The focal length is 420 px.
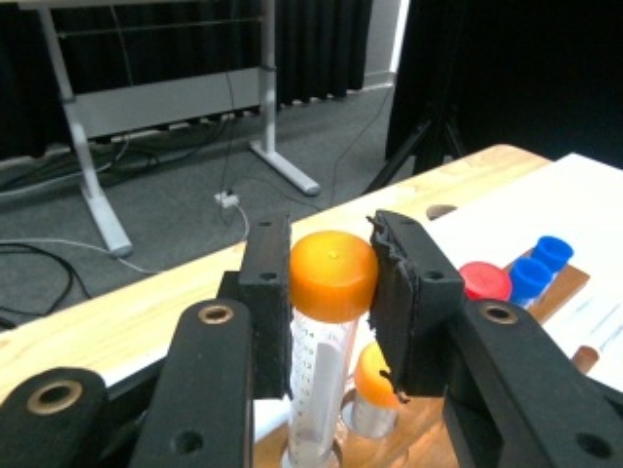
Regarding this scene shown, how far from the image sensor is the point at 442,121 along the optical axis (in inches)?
59.43

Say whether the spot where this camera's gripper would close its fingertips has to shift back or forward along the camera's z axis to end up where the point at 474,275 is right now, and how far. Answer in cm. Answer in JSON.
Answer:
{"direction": "forward", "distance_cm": 5.7}

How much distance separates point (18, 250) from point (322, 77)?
5.646 ft

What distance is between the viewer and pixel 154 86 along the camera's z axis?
1.469 metres

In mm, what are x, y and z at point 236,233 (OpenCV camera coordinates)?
(-255, -3, 1420)

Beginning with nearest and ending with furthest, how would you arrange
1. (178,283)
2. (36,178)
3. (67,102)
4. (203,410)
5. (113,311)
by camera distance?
(203,410), (113,311), (178,283), (67,102), (36,178)

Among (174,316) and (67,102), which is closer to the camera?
(174,316)

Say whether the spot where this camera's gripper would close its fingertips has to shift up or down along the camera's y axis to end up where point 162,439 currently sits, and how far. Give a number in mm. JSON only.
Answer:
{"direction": "down", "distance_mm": 17}

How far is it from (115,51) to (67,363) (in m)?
1.651

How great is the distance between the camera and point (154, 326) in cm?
32.9

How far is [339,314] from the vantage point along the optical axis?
0.090 metres

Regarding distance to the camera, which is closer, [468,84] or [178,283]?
[178,283]

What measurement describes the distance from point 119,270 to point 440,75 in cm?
120.4

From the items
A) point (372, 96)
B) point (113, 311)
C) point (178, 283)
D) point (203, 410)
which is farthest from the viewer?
point (372, 96)

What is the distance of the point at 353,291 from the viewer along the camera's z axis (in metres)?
0.088

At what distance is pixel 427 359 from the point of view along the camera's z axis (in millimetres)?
80

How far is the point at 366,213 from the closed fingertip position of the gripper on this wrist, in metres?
0.375

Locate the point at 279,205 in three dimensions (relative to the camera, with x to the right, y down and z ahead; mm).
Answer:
(-121, -105, 1566)

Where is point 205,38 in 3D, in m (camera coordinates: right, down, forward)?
(-0.468, -0.862, 1.827)

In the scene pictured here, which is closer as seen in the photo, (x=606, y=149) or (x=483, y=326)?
(x=483, y=326)

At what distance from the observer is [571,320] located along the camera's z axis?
34.0cm

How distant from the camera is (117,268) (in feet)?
4.102

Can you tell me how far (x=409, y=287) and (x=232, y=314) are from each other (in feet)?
0.104

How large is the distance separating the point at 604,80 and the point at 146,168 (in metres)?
1.555

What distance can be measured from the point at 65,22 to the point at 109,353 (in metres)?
1.610

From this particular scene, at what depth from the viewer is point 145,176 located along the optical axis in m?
1.693

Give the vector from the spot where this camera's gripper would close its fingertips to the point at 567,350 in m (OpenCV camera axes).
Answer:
(0.181, 0.078, 0.202)
